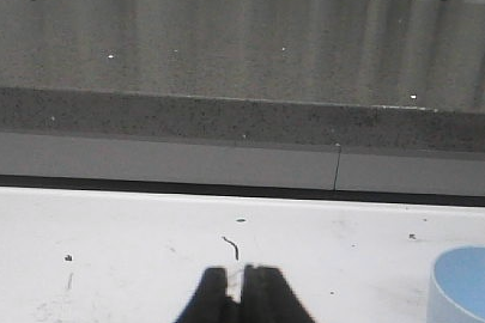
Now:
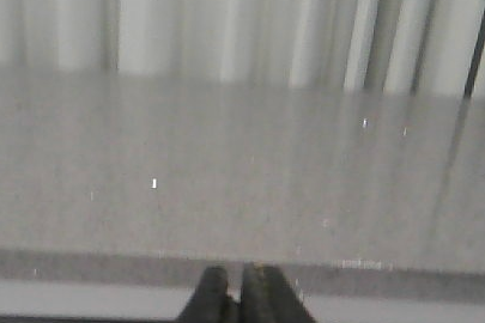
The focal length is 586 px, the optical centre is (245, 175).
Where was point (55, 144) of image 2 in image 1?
[70, 23]
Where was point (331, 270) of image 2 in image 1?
[370, 115]
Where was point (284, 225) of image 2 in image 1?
[317, 81]
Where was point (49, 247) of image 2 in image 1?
[67, 88]
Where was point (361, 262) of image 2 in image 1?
[402, 106]
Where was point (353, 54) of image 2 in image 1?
out of view
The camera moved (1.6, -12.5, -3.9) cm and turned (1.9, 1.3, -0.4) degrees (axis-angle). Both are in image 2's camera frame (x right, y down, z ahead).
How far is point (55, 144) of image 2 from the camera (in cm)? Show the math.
Same point in image 1: (70, 23)
Lens distortion: small
Corrected for the turn = (70, 23) rotated by (-1.9, -1.3, 0.4) degrees = (58, 41)
Disparity in y = 41 − 144 = -103 px
Pixels from centre = 41 − 175 = -134 px
Depth = (focal length × move down − pixels from centre × move ahead) / disparity = (586 × (-12.5) − (-134) × (-3.9)) / (-103) = (-7325 − 522.6) / (-103) = -7847.6 / (-103) = 76.2 cm
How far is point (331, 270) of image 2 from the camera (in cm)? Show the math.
Same point in image 1: (370, 115)
Lens distortion: small
Corrected for the turn = (370, 115) rotated by (-1.9, -1.3, 0.4) degrees = (356, 136)
Disparity in y = 136 − 270 = -134 px
Pixels from centre = 136 − 175 = -39 px
Depth = (focal length × move down − pixels from centre × move ahead) / disparity = (586 × (-12.5) − (-39) × (-3.9)) / (-134) = (-7325 − 152.1) / (-134) = -7477.1 / (-134) = 55.8 cm
